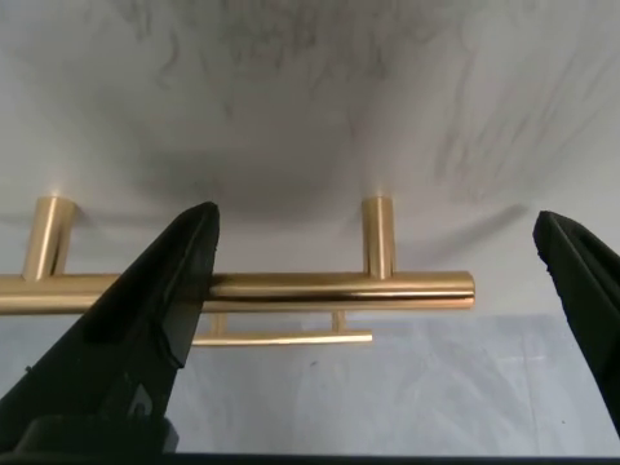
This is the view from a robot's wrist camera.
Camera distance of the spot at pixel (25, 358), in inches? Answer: about 20.4 inches
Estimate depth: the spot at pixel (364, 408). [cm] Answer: about 50.0 centimetres
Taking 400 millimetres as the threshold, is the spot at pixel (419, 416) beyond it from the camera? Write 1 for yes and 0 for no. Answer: 1
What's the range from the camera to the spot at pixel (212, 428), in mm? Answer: about 499 millimetres
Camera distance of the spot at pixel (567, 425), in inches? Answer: about 19.2 inches
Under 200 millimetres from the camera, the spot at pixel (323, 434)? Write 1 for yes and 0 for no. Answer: 0
